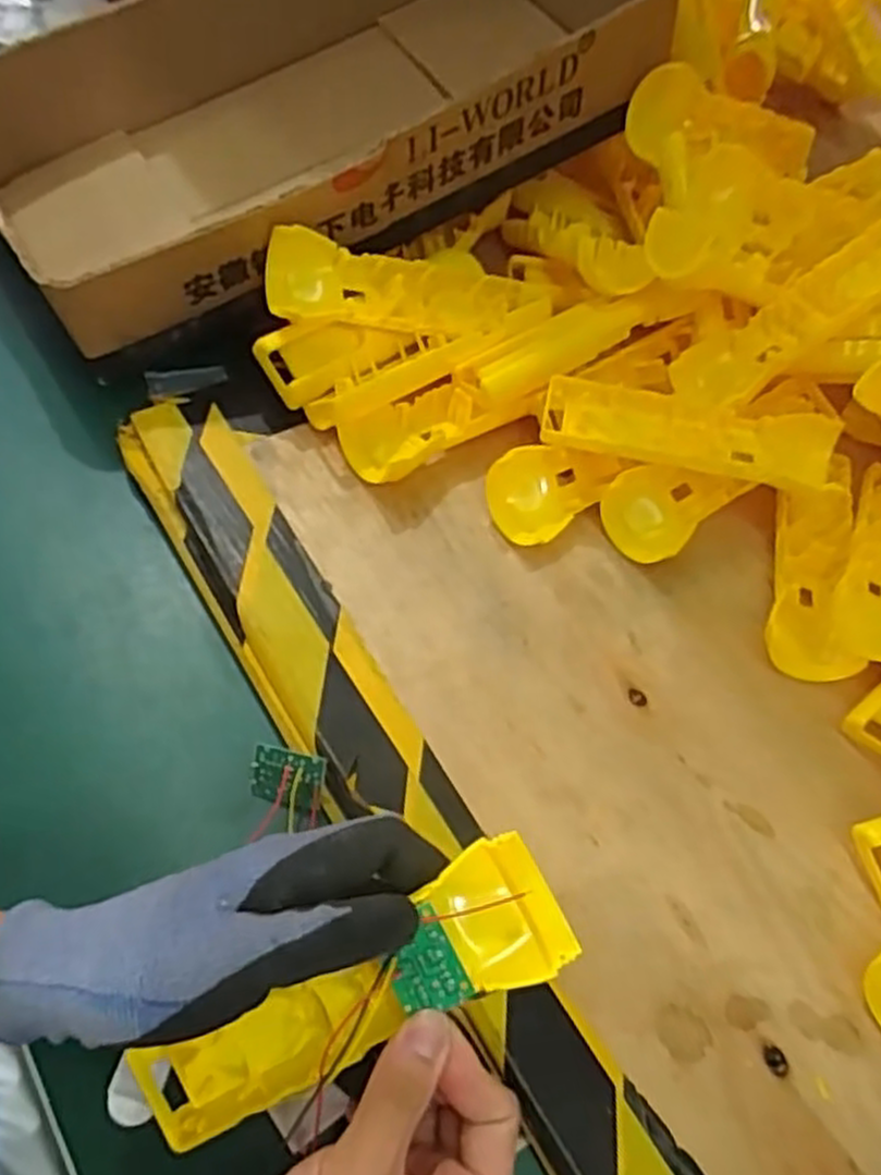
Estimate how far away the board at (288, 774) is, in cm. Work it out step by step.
Endpoints: (250, 768), (322, 788)
Physical span ≈ 3.5 cm
Span in the image = √((322 - 250)² + (788 - 768)²) = 75 px
Focal length ≈ 840 px
Distance = focal length × physical span / span in the image = 840 × 3.5 / 75 = 39.2 cm
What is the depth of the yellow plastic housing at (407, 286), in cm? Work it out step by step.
Endpoints: (264, 271), (550, 302)
Physical span ≈ 17.0 cm
Span in the image = √((550 - 264)² + (302 - 271)²) = 288 px
Distance = focal length × physical span / span in the image = 840 × 17.0 / 288 = 49.6 cm
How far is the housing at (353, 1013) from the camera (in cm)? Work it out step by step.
Endpoints: (145, 1117), (549, 892)
Physical span ≈ 16.6 cm
Span in the image = √((549 - 145)² + (1117 - 892)²) = 462 px
Distance = focal length × physical span / span in the image = 840 × 16.6 / 462 = 30.2 cm
